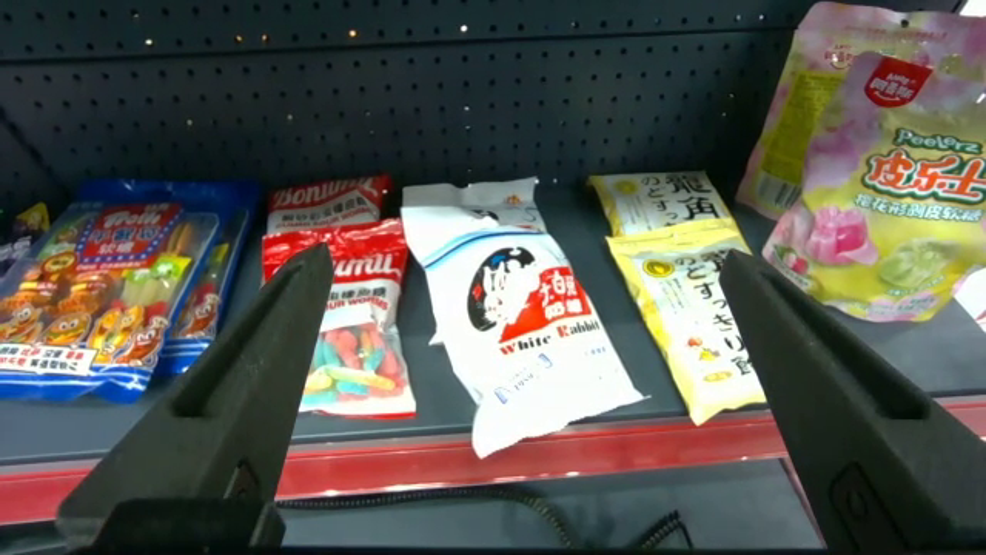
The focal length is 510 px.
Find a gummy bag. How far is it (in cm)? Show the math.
Position in the image: (878, 239)
Edge pixels: (848, 314), (953, 75)
Size in the image = sqrt((953 - 848)**2 + (314 - 75)**2) = 261 px
Actual size ~ 19.1 cm
Depth = focal length * actual size / size in the image = 510 * 19.1 / 261 = 37.3 cm
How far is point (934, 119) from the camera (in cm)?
35.2
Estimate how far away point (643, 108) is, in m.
0.49
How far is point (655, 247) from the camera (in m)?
0.45
